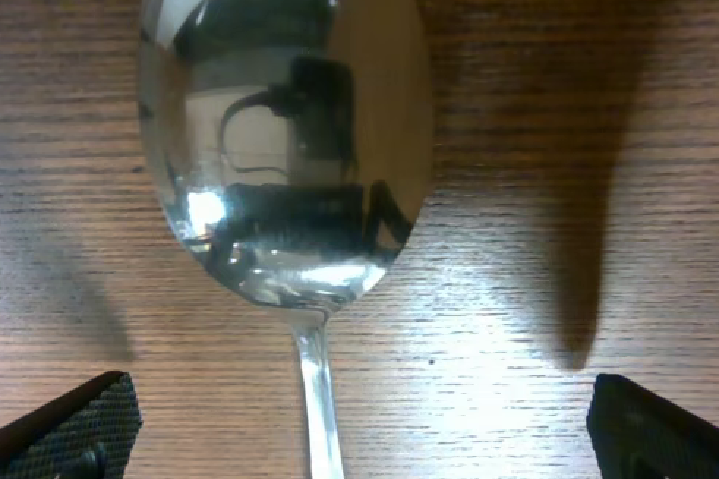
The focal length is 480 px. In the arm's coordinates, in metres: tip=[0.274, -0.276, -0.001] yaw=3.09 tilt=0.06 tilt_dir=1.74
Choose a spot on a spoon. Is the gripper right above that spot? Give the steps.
Spoon: at (284, 79)
Where the gripper would land: (356, 363)
Offset right in the image ≈ -0.009 m
Offset up in the image ≈ 0.063 m
Image right, in the arm's axes = (cos(yaw), sin(yaw)) = (cos(3.09), sin(3.09)) = (-0.999, 0.052)
Image up, in the arm's axes = (-sin(yaw), cos(yaw)) = (-0.052, -0.999)
Move = offset right * image right + offset up * image up = -0.009 * (-0.999, 0.052) + 0.063 * (-0.052, -0.999) = (0.006, -0.063) m
Target = tip + move = (0.274, -0.276) + (0.006, -0.063) = (0.280, -0.339) m
Distance to move = sqrt(0.006^2 + (-0.063)^2) = 0.063 m
Lined up (within 0.02 m)? 0.063 >= 0.02, so no
